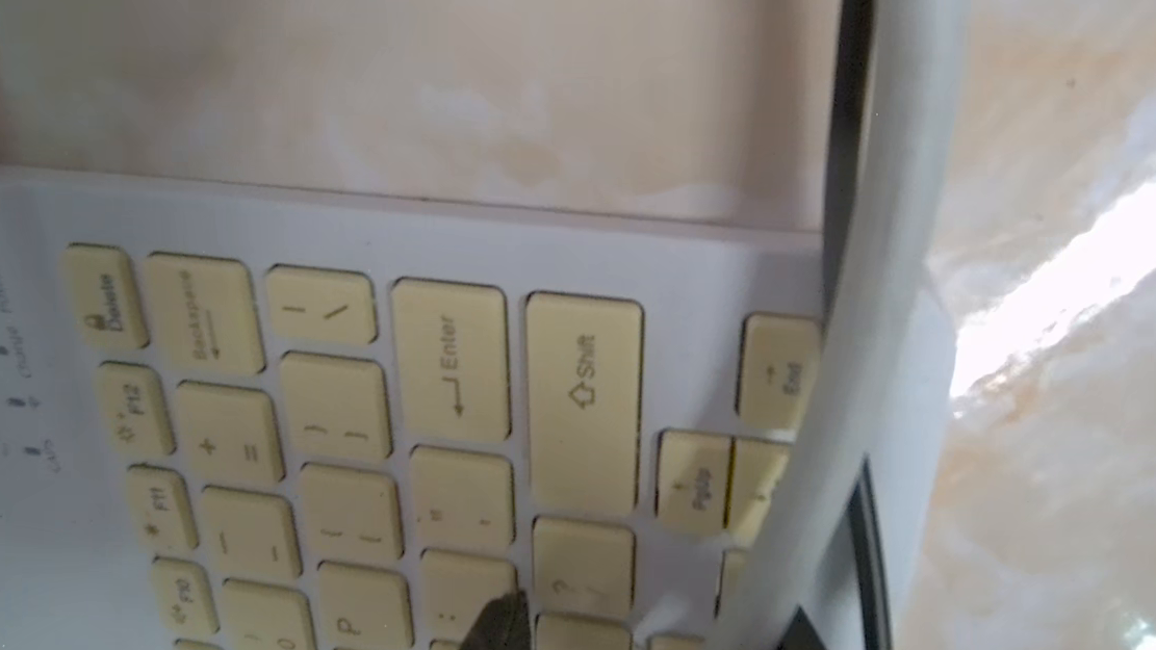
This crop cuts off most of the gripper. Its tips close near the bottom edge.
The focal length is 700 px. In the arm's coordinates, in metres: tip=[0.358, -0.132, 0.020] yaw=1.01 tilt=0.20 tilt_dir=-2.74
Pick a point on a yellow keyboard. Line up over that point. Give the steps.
Yellow keyboard: pixel (340, 419)
Where the gripper would land: (634, 611)
Gap right in the image ≈ -0.040 m
Gap up in the image ≈ 0.027 m
Image right, in the arm's axes = (cos(yaw), sin(yaw)) = (cos(1.01), sin(1.01)) = (0.532, 0.847)
Image up, in the arm's axes = (-sin(yaw), cos(yaw)) = (-0.847, 0.532)
Move = gap right × image right + gap up × image up = -0.040 × (0.532, 0.847) + 0.027 × (-0.847, 0.532) = (-0.044, -0.020) m
Goal = tip + move = (0.358, -0.132) + (-0.044, -0.020) = (0.314, -0.152) m
Length of the move = √((-0.044)² + (-0.020)²) = 0.048 m
Already lined up (within 0.02 m)? 0.048 ≥ 0.02, so no
